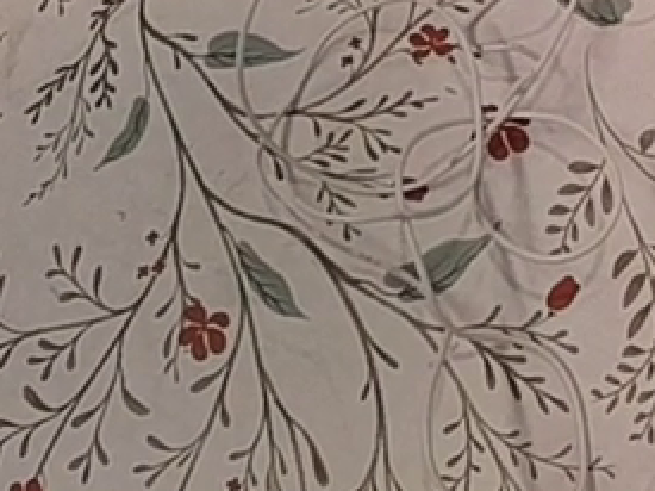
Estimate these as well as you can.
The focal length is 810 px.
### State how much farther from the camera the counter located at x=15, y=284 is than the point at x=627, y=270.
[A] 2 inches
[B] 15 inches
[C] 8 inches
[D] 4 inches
[A]

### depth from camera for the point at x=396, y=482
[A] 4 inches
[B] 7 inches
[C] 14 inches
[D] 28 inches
[B]

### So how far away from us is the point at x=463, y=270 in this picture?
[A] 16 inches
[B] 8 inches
[B]

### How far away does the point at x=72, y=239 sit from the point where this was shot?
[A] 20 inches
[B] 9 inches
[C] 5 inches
[B]

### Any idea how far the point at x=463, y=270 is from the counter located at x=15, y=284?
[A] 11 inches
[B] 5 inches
[B]

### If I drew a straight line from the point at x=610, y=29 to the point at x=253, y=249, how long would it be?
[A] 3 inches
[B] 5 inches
[B]

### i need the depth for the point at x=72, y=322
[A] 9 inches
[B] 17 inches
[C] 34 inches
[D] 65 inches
[A]

